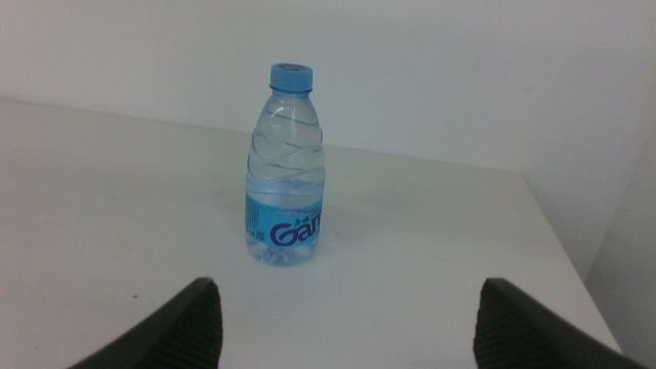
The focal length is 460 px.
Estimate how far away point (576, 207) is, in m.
0.680
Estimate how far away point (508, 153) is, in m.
0.653
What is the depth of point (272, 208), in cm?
37.8
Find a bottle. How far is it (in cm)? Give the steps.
Location: (287, 168)
Opposite edges: (247, 162), (324, 167)
Size in the image = √((324 - 247)² + (167 - 162)²) = 77 px
Actual size ≈ 6.4 cm
Depth = focal length × actual size / size in the image = 460 × 6.4 / 77 = 38.2 cm
